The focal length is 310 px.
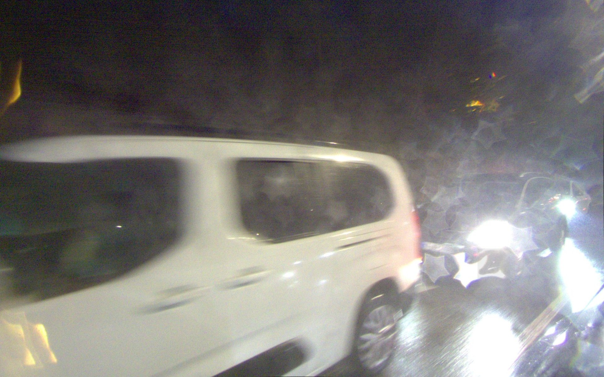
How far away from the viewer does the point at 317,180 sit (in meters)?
2.18

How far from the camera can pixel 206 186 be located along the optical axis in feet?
5.28

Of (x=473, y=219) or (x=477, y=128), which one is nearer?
(x=473, y=219)

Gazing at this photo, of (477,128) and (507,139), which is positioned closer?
(477,128)

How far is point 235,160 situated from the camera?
1607 mm

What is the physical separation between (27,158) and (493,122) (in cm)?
2943

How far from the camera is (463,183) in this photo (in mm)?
7086

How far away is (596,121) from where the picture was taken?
121 feet

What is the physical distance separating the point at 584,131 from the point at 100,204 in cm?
4709

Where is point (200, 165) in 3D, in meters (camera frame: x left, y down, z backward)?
(0.50, -0.09, -1.59)

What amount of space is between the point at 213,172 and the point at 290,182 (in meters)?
0.61

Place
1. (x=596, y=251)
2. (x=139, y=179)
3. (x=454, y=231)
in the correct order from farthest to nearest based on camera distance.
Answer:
(x=596, y=251) → (x=454, y=231) → (x=139, y=179)

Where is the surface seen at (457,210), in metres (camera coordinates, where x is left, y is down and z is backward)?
(-2.55, 0.40, -5.00)

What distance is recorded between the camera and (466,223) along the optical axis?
4.90 metres

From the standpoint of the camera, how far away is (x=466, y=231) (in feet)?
16.1

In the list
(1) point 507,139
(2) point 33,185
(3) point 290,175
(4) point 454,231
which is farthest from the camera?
(1) point 507,139

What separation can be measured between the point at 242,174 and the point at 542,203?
5537 millimetres

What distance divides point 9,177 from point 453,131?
2319 centimetres

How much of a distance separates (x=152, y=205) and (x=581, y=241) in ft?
33.2

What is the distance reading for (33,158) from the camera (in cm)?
120

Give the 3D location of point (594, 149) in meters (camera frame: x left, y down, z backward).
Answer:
(-35.71, -4.11, -37.58)

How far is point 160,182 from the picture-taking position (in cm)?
154

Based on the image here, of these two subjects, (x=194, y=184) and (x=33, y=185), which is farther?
(x=194, y=184)
